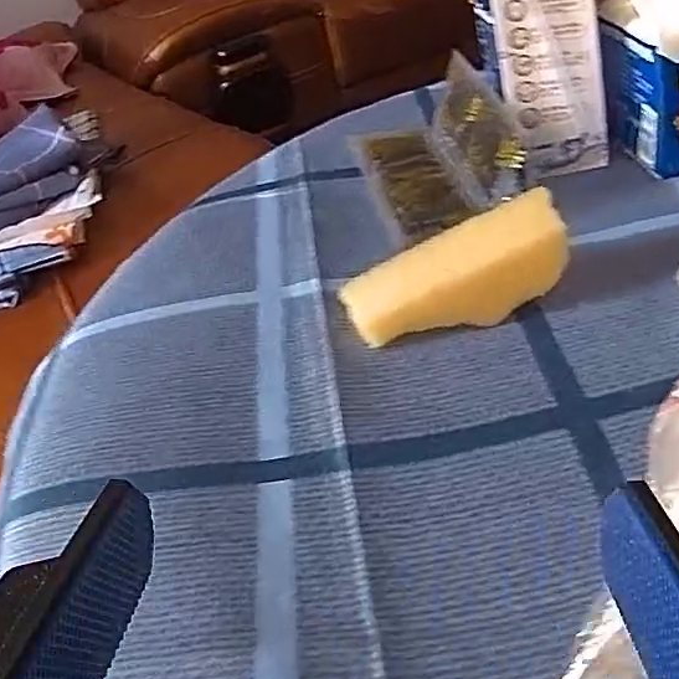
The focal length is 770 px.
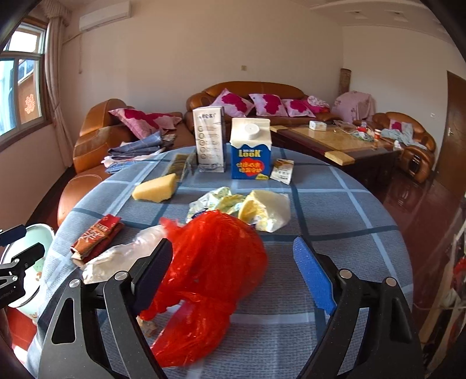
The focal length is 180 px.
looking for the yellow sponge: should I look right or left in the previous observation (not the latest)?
right
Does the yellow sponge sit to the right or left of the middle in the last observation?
left
